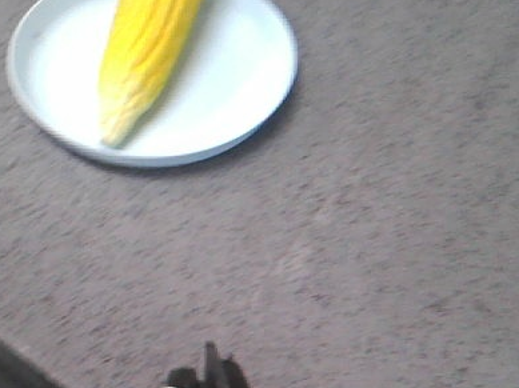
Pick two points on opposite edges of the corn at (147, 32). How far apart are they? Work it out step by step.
True size ≈ 4.5 cm
Edge pixels: (113, 21), (182, 45)
Size in the image = √((182 - 113)² + (45 - 21)²) = 73 px
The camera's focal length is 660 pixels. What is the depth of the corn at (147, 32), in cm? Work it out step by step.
Depth = focal length × true size / size in the image = 660 × 4.5 / 73 = 40.7 cm
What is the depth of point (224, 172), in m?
0.397
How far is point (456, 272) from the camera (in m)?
0.363
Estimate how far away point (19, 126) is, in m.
0.412
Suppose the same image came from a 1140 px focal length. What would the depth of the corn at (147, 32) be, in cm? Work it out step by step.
Depth = focal length × true size / size in the image = 1140 × 4.5 / 73 = 70.3 cm
